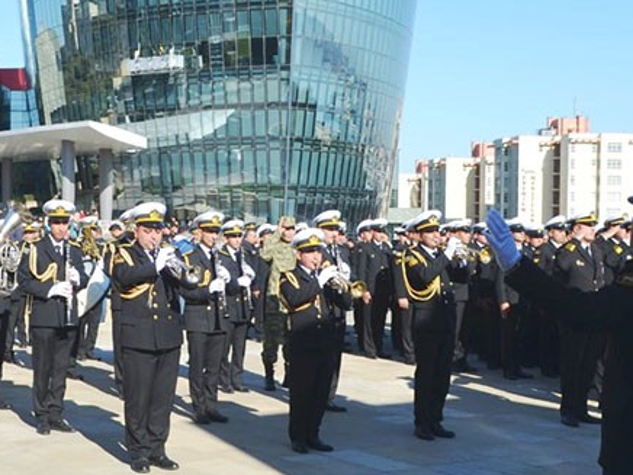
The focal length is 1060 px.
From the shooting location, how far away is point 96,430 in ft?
32.1

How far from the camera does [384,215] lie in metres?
71.5

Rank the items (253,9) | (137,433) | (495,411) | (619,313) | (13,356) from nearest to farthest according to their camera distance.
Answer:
(619,313)
(137,433)
(495,411)
(13,356)
(253,9)

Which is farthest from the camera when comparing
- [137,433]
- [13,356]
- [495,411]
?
[13,356]

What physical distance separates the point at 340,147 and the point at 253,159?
5.77m

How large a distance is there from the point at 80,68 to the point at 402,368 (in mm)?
55203

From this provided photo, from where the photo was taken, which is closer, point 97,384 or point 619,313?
point 619,313

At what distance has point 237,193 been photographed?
205 ft

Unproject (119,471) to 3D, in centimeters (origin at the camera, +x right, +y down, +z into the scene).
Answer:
(-152, 182, 809)

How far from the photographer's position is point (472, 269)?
15208 millimetres

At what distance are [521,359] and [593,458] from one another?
586 cm

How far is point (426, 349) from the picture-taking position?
390 inches

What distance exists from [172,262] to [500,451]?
3324 mm

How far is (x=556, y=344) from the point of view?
14.8m

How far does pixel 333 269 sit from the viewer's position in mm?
9678

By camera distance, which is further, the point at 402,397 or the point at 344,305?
the point at 402,397

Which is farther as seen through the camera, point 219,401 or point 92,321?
point 92,321

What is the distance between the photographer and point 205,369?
10516mm

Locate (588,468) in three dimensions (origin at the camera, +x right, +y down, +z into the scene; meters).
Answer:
(2.16, 1.85, 8.81)

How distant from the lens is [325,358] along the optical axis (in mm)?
9199

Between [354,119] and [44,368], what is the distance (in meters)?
56.8

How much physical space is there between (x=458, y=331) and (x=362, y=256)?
92.1 inches

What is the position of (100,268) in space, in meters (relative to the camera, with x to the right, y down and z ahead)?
(-2.21, 0.31, 10.73)
